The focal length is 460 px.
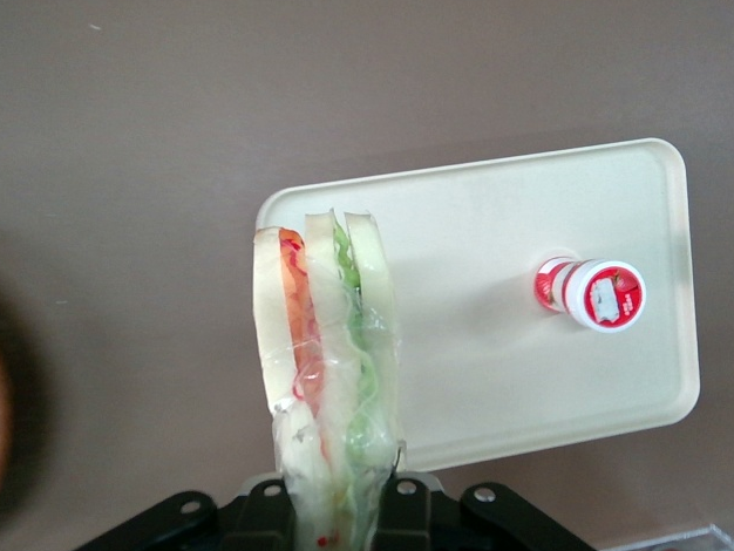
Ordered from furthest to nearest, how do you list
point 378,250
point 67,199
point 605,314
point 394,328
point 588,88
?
point 588,88 → point 67,199 → point 605,314 → point 378,250 → point 394,328

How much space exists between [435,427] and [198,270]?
252mm

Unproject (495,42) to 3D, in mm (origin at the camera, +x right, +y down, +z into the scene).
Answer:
(110, -200, 391)

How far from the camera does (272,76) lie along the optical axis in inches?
14.94

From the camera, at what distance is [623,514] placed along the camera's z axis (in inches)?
17.15

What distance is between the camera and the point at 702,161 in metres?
0.413

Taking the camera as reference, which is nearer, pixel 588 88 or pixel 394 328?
pixel 394 328

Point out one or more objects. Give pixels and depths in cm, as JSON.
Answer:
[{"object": "sandwich", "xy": [330, 361], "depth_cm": 13.6}]

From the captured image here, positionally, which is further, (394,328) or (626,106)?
(626,106)

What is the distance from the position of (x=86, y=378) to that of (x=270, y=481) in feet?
1.129

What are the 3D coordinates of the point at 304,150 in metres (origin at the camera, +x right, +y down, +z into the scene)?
(-0.053, -0.105, 0.386)

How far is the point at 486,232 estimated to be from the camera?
0.400 m

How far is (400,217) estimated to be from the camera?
0.394 metres

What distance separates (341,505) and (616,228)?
390 millimetres

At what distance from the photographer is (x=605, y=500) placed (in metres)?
0.433

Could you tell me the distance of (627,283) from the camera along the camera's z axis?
0.335 m

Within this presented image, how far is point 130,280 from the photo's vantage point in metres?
0.384

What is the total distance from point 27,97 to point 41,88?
13 mm
